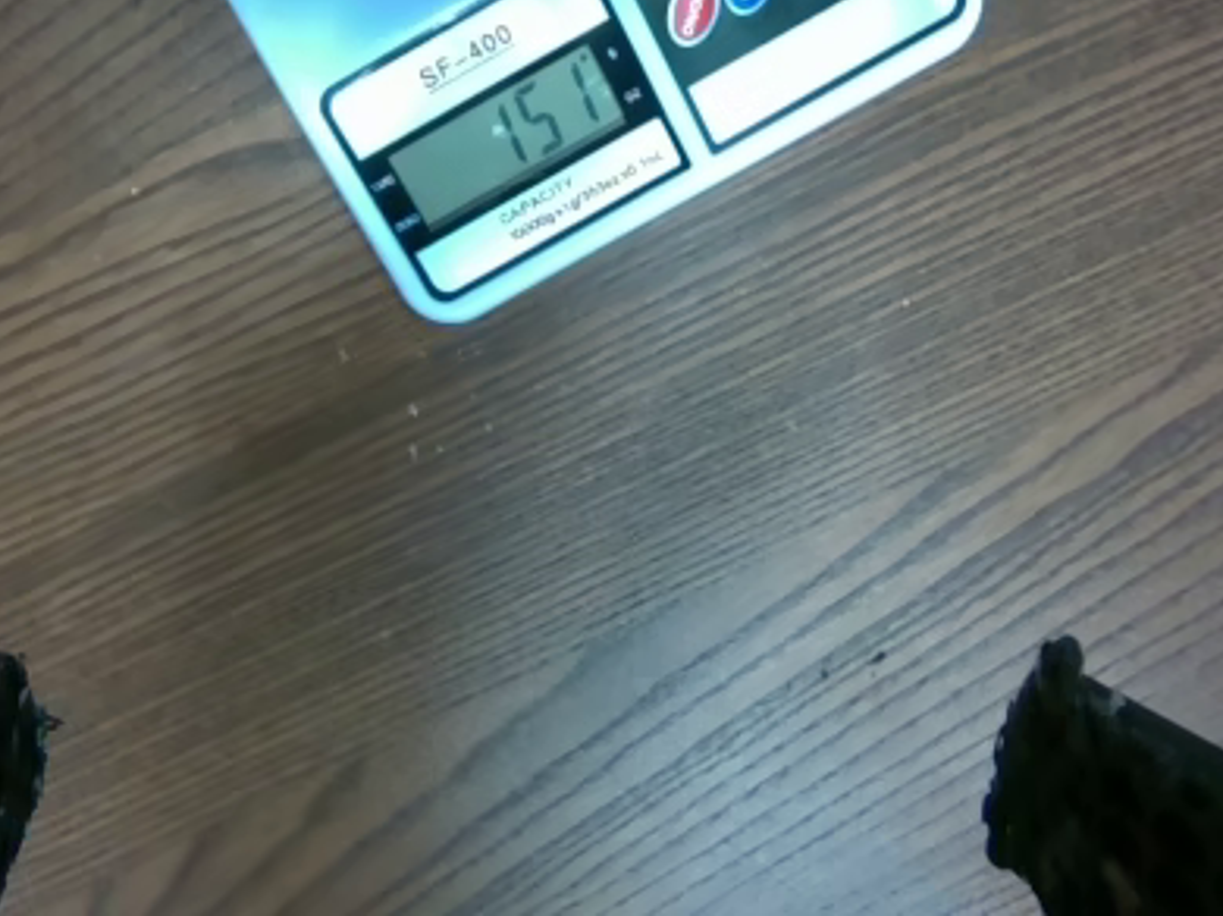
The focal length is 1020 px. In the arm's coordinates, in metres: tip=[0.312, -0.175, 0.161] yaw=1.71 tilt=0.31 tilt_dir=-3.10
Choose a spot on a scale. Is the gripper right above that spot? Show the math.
Scale: pixel (788, 54)
Where the gripper would land: (516, 389)
Offset right in the image ≈ 0.062 m
Offset up in the image ≈ 0.082 m
Image right, in the arm's axes = (cos(yaw), sin(yaw)) = (cos(1.71), sin(1.71)) = (-0.139, 0.990)
Image up, in the arm's axes = (-sin(yaw), cos(yaw)) = (-0.990, -0.139)
Move = offset right * image right + offset up * image up = 0.062 * (-0.139, 0.990) + 0.082 * (-0.990, -0.139) = (-0.090, 0.050) m
Goal = tip + move = (0.312, -0.175) + (-0.090, 0.050) = (0.222, -0.125) m
Distance to move = sqrt((-0.090)^2 + 0.050^2) = 0.103 m
Lined up (within 0.02 m)? 0.103 >= 0.02, so no
